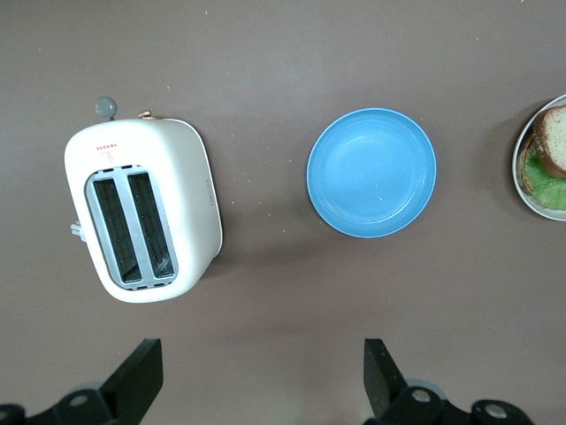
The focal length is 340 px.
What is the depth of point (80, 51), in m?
0.505
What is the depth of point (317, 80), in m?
0.513
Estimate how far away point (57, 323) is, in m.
0.616
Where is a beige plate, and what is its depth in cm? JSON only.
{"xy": [553, 214], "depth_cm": 53.4}
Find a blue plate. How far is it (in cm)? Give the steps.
Pixel: (372, 163)
Endpoints: (307, 173), (435, 173)
Span in pixels = 435 − 307 = 128 px
Real span ≈ 19.7 cm
Depth = focal length × real span ÷ span in pixels = 340 × 19.7 ÷ 128 = 52.3 cm
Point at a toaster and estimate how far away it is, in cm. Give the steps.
Pixel: (140, 176)
Endpoints: (126, 119), (160, 300)
Span in pixels = √((160 − 126)² + (300 − 119)²) = 184 px
Real span ≈ 21.8 cm
Depth = focal length × real span ÷ span in pixels = 340 × 21.8 ÷ 184 = 40.3 cm
